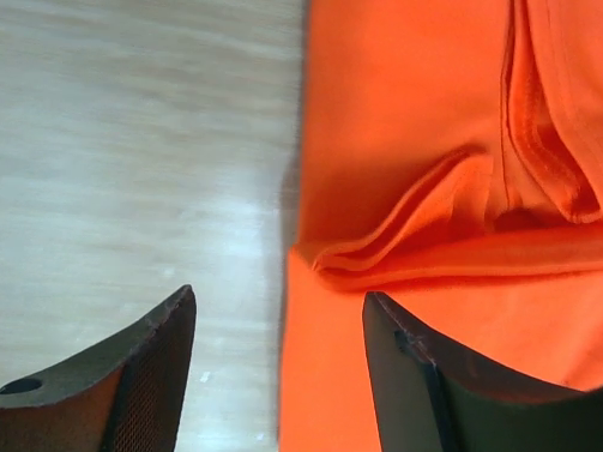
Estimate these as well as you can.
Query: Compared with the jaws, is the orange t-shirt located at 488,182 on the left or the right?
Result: Right.
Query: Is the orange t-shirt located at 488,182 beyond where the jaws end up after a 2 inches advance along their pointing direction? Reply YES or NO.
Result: YES.
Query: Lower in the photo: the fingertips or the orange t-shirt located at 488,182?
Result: The fingertips.
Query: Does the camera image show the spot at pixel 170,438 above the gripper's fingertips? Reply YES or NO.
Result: NO.
